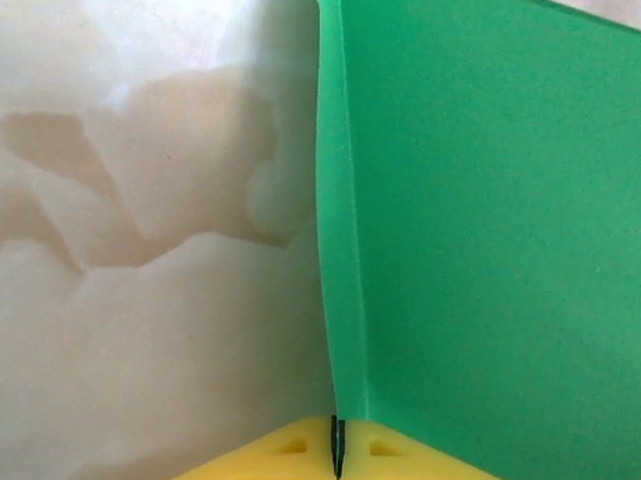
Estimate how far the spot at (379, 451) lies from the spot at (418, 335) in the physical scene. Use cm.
3.2
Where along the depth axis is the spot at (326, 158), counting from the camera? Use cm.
9.9
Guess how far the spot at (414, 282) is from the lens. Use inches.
4.1
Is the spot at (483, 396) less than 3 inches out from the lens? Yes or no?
no
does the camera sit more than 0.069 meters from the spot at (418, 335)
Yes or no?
yes
